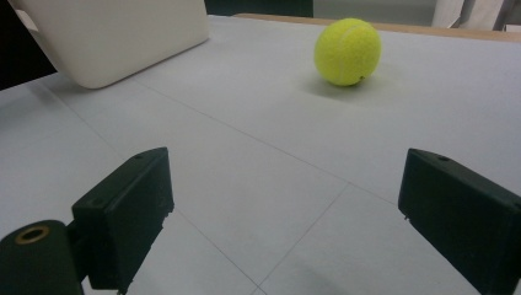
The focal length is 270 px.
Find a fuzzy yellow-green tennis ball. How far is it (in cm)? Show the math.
Location: (348, 46)
Edges: (347, 19), (347, 85)
Apparent span = 85 - 19 = 66 px
Physical span ~ 6.3 cm
Depth = focal length * physical span / apparent span = 270 * 6.3 / 66 = 25.8 cm
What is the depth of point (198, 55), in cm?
43.3
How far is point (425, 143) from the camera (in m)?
0.207
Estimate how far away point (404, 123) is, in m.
0.229
